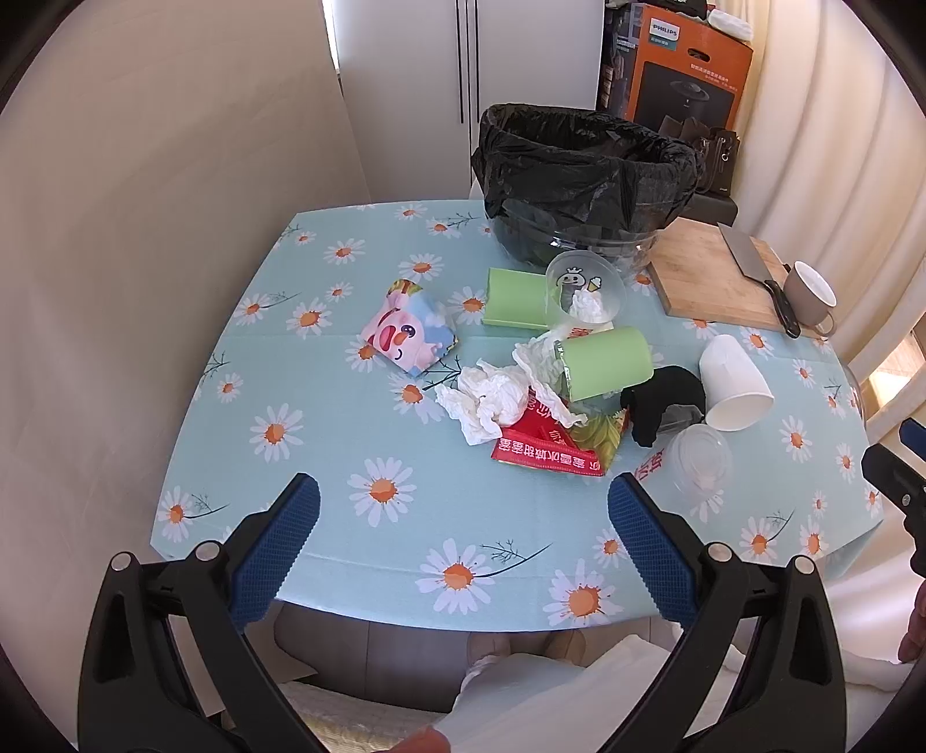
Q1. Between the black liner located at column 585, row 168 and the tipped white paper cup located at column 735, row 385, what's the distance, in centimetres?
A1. 25.2 centimetres

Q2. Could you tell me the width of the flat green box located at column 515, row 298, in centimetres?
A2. 6.6 centimetres

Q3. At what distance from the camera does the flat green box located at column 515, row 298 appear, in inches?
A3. 15.2 inches

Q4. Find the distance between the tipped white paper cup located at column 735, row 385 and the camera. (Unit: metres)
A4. 0.277 metres

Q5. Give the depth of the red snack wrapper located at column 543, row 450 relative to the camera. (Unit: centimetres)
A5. 28.3 centimetres

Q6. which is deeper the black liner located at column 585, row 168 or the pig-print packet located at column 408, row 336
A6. the pig-print packet

